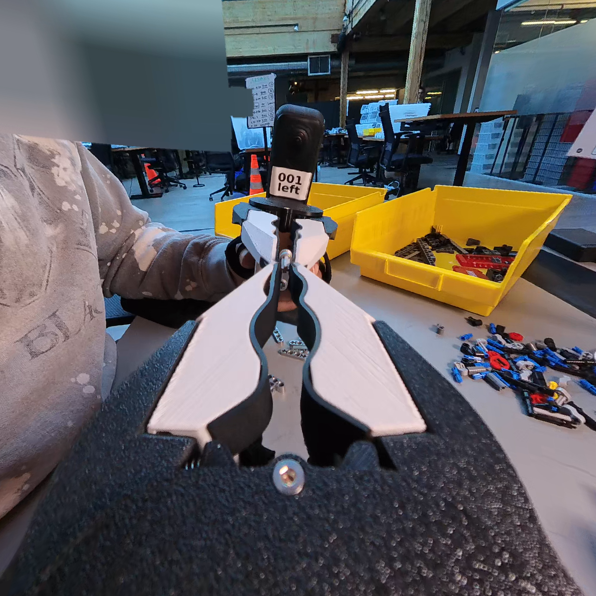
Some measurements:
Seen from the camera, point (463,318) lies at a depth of 36.2 cm.
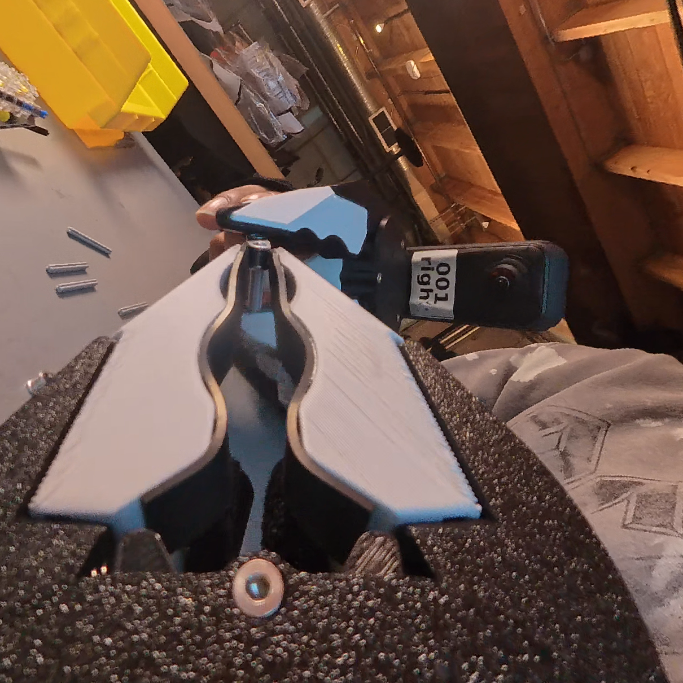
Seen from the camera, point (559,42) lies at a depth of 378.4 cm.
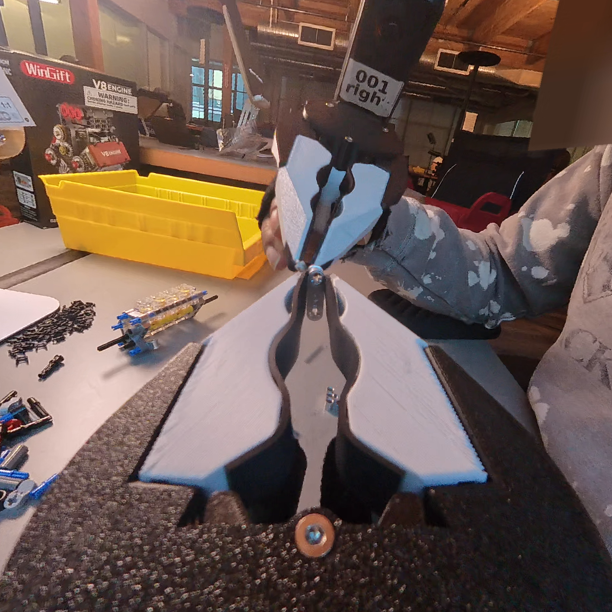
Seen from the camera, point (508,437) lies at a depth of 6.9 cm.
